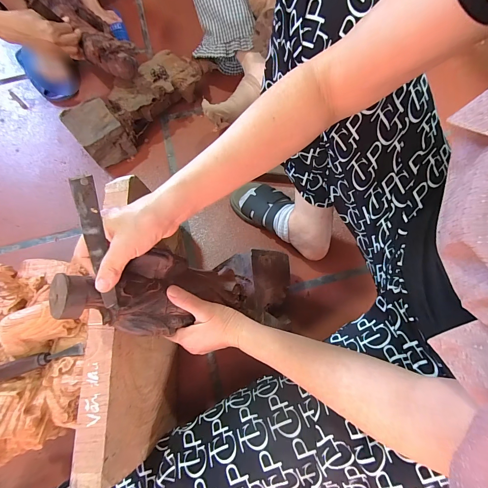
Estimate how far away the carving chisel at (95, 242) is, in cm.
28.7
